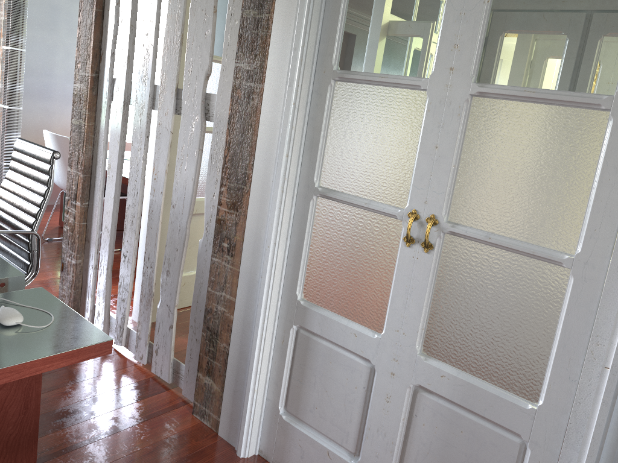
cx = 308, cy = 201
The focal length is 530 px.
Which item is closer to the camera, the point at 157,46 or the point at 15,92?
the point at 157,46

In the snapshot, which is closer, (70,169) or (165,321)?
(165,321)

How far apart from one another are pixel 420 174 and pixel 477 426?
77cm

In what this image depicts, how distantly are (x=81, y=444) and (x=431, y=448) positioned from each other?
1336mm

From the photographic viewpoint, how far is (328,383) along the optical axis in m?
1.93

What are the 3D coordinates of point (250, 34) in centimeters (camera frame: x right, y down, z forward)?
(-22, -64, 203)

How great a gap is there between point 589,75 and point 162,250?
2460mm

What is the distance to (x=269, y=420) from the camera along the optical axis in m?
2.11

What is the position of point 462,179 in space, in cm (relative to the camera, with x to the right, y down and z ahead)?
(45, -6, 158)

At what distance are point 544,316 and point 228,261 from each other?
3.95 feet

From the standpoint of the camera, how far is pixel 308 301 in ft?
6.49

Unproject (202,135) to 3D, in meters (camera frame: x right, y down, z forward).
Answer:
(-0.46, -0.29, 2.31)

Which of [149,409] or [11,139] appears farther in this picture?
[11,139]

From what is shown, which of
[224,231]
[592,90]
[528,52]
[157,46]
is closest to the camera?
[592,90]

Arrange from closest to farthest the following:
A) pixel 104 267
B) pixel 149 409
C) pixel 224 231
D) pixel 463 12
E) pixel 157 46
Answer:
pixel 463 12
pixel 224 231
pixel 149 409
pixel 157 46
pixel 104 267

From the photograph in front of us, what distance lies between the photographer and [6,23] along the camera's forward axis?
3.61 meters

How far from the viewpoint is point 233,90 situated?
2106mm

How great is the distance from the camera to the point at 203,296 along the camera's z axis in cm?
235

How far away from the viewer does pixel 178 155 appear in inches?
95.2

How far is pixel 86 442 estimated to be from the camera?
2.08 meters

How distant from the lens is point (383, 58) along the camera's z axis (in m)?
1.73

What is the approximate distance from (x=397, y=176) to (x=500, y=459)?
884 mm

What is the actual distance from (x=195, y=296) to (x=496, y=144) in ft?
4.85
